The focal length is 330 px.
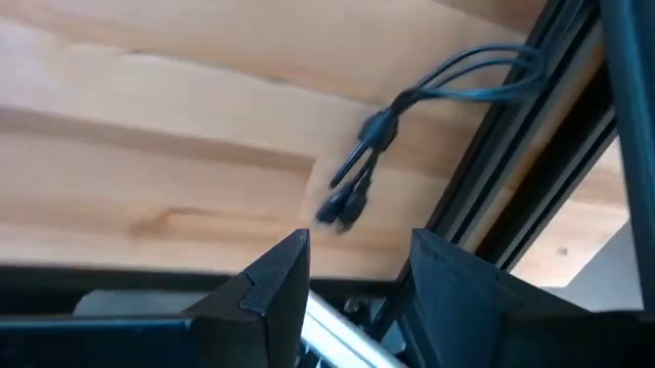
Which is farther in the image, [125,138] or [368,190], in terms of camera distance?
[368,190]

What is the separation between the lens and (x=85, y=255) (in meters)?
0.20

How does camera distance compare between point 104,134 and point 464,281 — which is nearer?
point 464,281

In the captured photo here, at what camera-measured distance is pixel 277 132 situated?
179 mm

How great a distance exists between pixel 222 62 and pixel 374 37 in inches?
2.88

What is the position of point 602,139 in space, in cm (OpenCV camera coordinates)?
(16.1, -2.7, 19.6)

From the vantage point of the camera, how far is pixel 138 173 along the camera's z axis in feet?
0.58

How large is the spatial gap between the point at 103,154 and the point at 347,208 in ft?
0.45

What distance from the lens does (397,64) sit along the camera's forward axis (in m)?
0.17

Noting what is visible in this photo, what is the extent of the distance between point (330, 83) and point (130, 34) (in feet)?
0.30

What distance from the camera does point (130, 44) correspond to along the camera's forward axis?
0.14 m

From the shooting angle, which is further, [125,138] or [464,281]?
[125,138]

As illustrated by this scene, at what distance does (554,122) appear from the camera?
0.636 ft

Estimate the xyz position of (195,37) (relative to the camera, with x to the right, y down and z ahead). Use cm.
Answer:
(-6.1, -6.5, 14.6)

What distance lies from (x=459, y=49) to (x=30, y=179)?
0.758ft

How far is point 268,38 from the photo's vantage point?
0.15 meters

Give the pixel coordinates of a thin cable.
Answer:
(363,171)

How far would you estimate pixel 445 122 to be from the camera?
19.5cm
